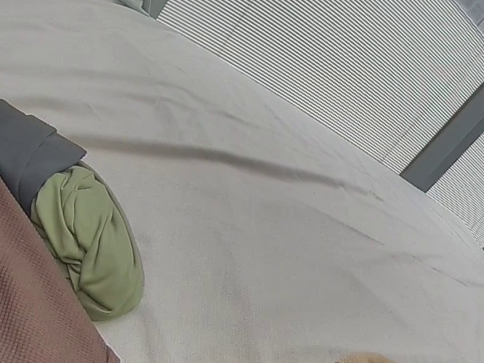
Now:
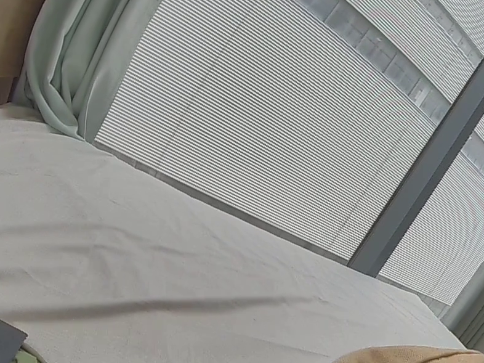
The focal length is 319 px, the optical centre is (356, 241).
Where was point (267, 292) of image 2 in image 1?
[326, 174]
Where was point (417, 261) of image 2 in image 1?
[463, 191]
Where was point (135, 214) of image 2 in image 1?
[200, 82]
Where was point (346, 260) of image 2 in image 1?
[398, 173]
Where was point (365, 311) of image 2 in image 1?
[416, 217]
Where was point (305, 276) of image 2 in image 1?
[362, 172]
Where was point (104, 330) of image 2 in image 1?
[166, 168]
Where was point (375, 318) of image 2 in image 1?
[425, 226]
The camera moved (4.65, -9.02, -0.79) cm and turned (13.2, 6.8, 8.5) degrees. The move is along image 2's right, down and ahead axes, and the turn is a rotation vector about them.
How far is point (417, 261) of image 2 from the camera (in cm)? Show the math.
Same point in image 1: (463, 191)
Lens distortion: small
Without the rotation = (463, 191) rotated by (-13.2, -6.8, -8.5) degrees = (418, 253)
Parallax in y = 253 - 261 = -8 px, too small to triangulate
Depth ~ 170.5 cm
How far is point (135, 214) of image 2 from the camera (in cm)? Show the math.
Same point in image 1: (200, 82)
Lens distortion: too large to triangulate
Depth ~ 66.4 cm
